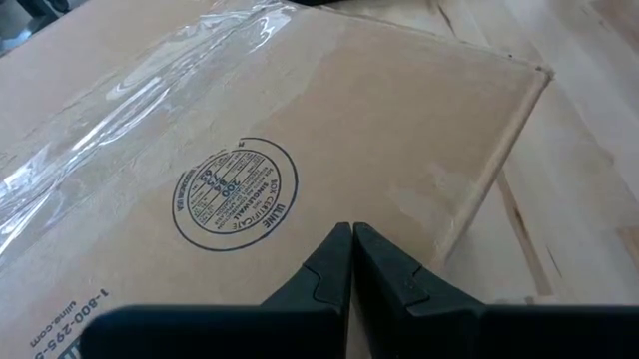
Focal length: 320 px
In camera coordinates, the round printed stamp located at x=235, y=191 has a depth of 13.2 cm.
Taking the spot at x=447, y=201 as the reference, the spot at x=478, y=252 is farther away by 14.3 cm.
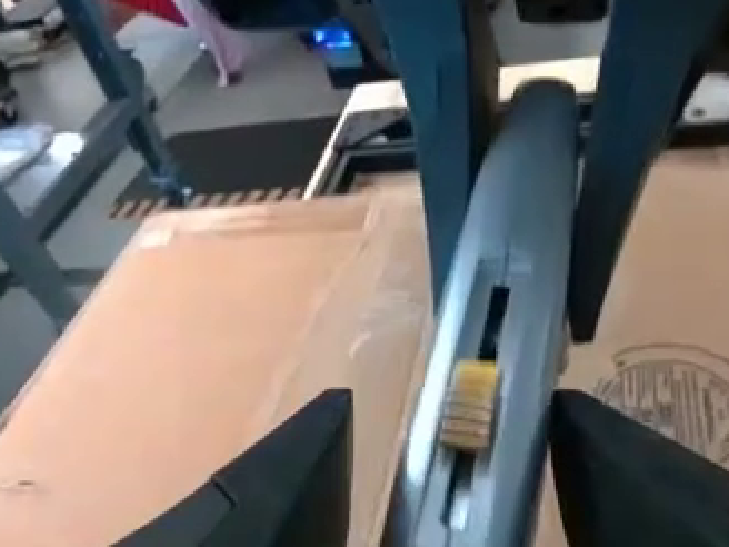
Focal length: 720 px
In camera coordinates, the yellow slider located at x=472, y=401 has a depth of 9.7 cm.
Taking the spot at x=614, y=172 as the reference, the spot at x=45, y=421 is farther away by 13.2 cm.
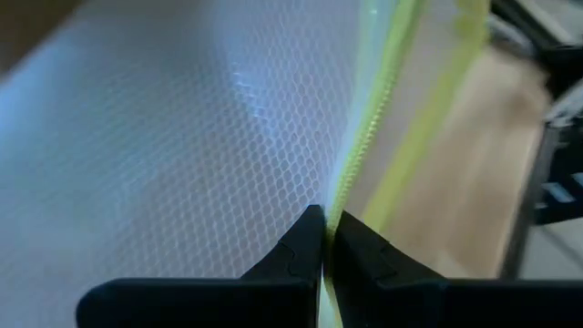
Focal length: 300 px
In camera coordinates, the spot at x=527, y=150 has a depth of 33.5 cm.
Taking the spot at x=52, y=132 as the reference, the spot at x=532, y=202 is farther away by 13.4 cm.
